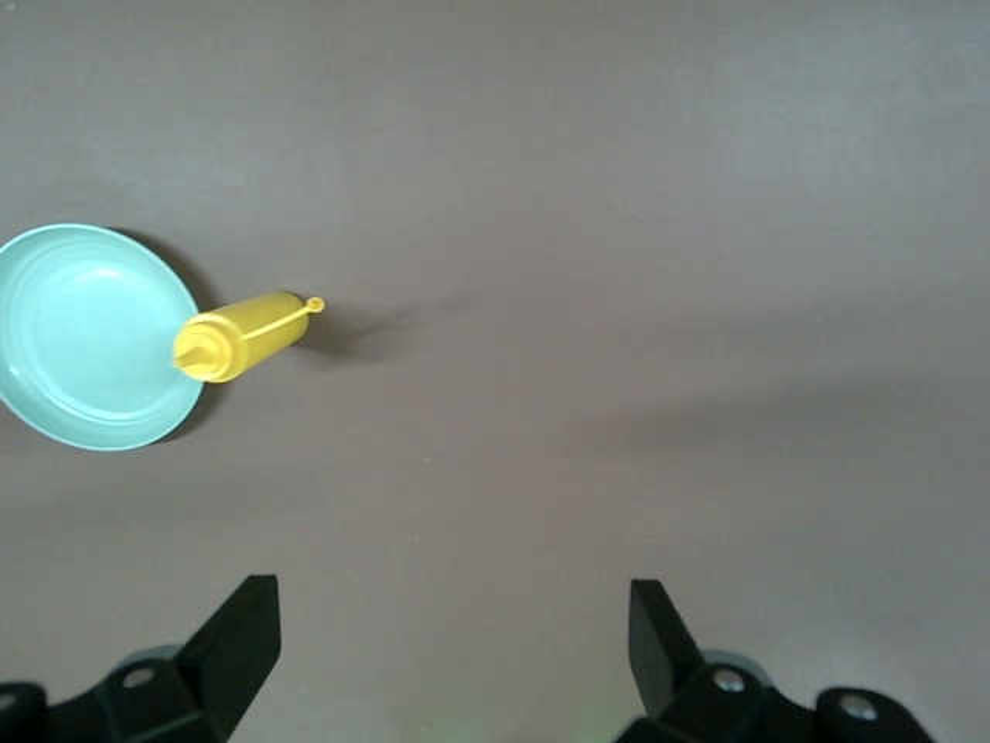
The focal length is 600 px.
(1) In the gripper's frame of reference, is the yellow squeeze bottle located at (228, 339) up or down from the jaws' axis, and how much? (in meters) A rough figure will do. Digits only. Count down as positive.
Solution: -0.06
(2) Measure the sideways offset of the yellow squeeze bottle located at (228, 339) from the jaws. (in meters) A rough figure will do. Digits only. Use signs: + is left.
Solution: 0.16
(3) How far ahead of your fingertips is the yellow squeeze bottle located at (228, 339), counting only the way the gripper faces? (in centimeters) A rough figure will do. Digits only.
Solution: 23
